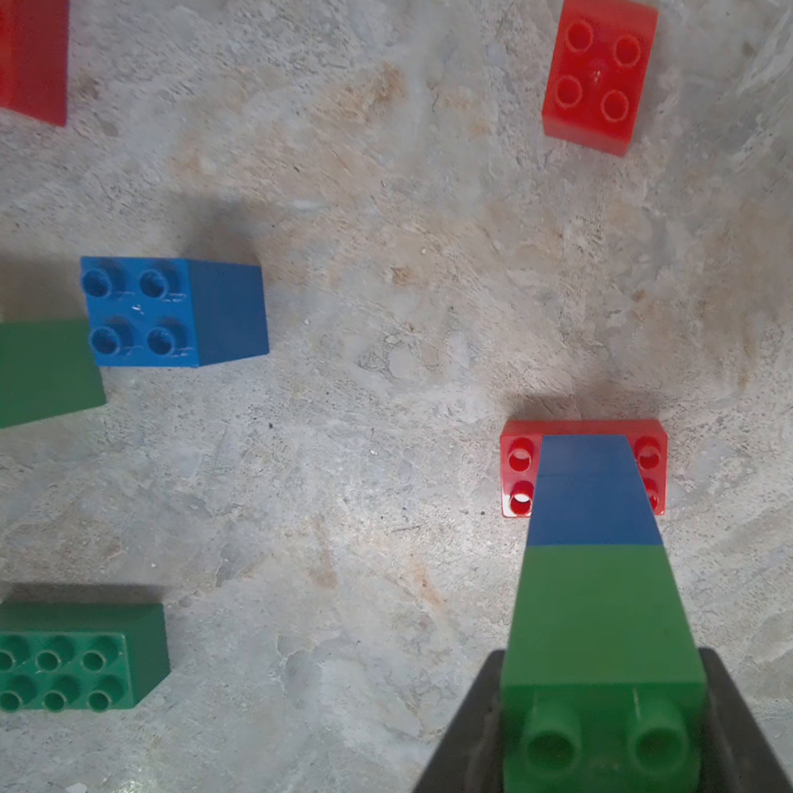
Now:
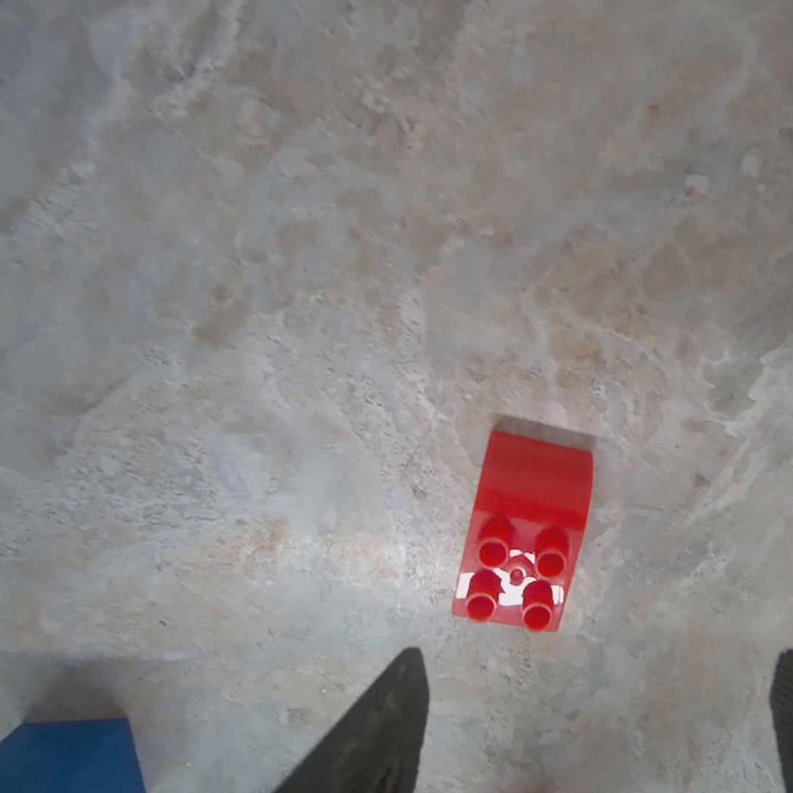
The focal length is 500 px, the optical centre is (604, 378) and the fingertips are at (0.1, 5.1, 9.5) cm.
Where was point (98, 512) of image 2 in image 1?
[255, 56]
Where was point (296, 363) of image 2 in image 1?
out of view
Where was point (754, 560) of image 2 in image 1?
out of view
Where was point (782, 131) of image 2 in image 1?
out of view
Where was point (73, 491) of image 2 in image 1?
[238, 34]
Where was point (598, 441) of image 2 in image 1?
[660, 6]
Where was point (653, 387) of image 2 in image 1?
out of view
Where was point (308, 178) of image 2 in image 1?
out of view
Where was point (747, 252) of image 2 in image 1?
out of view
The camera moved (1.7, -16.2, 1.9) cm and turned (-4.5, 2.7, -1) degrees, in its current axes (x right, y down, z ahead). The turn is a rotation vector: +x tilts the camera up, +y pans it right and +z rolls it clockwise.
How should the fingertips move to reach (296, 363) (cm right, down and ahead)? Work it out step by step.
Match in image 1: out of view, so can't triangulate
Depth by eye ≈ 14.3 cm
Right of the camera = (x - centre x) × depth / focal length = (296 - 604) × 14.3 / 500 = -8.8 cm
Down from the camera = (y - centre y) × depth / focal length = (363 - 378) × 14.3 / 500 = -0.4 cm
From the fingertips = (right, down, depth) - fingertips = (-8.8, -0.4, 14.3) - (0.1, 5.1, 9.5) = (-8.9, -5.5, 4.8) cm
Between the fingers? no
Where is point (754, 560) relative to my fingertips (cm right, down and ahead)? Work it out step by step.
Match in image 1: out of view, so can't triangulate
Depth by eye ≈ 17.4 cm
Right of the camera ≈ 5.3 cm
Down from the camera ≈ 5.9 cm
From the fingertips = (right, down, depth) - fingertips = (5.3, 5.9, 17.4) - (0.1, 5.1, 9.5) = (5.2, 0.8, 7.9) cm
Between the fingers? no
